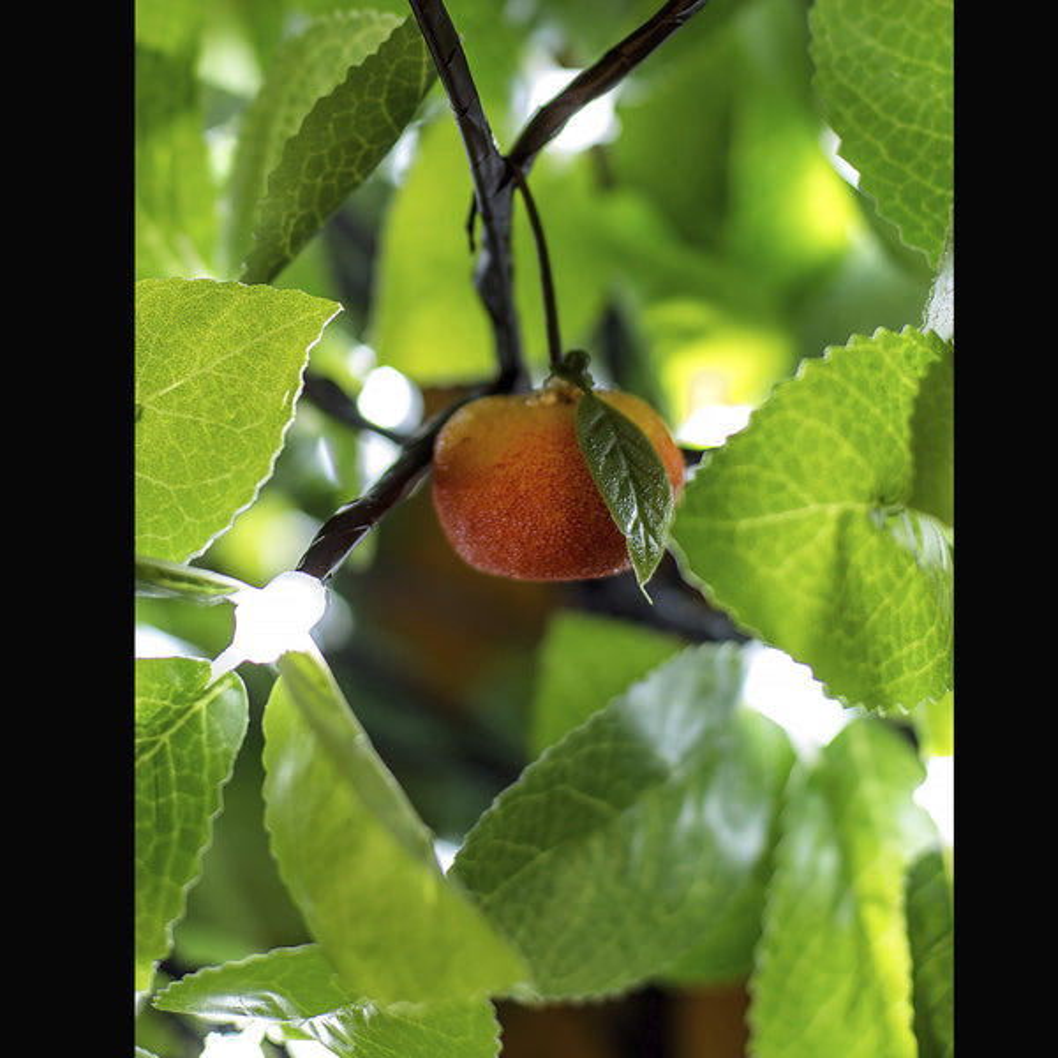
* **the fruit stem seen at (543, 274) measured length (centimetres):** 4.2
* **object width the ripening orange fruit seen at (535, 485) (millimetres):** 48
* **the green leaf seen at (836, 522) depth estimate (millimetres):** 317
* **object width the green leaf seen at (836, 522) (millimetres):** 64
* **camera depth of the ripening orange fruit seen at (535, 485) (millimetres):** 323
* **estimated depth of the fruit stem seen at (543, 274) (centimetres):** 35.2
